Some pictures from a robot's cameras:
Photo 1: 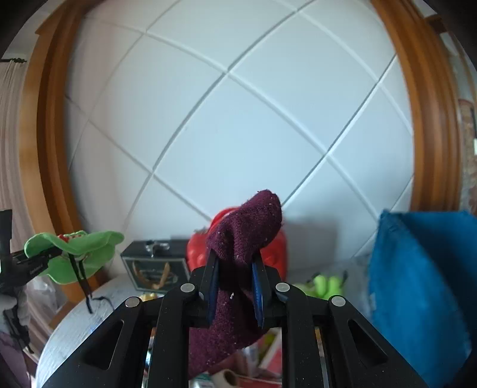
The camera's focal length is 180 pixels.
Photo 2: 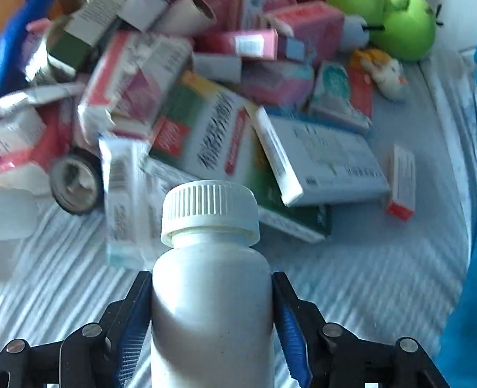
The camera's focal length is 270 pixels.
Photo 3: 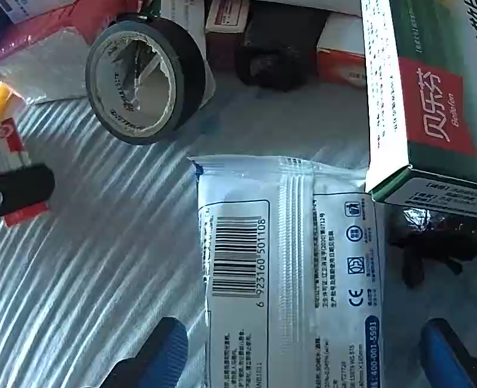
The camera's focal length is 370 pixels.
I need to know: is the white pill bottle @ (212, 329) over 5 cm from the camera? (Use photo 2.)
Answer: Yes
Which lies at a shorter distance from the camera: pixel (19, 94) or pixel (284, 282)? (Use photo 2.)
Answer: Pixel (284, 282)
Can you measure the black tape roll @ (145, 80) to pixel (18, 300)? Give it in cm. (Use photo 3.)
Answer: Approx. 12.1 cm
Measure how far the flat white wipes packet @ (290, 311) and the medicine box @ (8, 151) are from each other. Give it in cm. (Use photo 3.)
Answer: Approx. 15.2 cm
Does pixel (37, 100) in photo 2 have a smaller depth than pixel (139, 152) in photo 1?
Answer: Yes
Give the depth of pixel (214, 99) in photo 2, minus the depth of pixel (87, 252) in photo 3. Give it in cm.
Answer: 3.5 cm
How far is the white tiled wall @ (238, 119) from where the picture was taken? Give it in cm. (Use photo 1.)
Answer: Approx. 51.6 cm
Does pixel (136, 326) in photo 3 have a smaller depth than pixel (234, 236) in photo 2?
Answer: No
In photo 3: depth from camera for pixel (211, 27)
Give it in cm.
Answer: Approx. 14.8 cm
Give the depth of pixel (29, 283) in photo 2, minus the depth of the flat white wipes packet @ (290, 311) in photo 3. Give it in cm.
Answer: 7.2 cm
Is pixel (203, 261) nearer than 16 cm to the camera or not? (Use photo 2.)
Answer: Yes
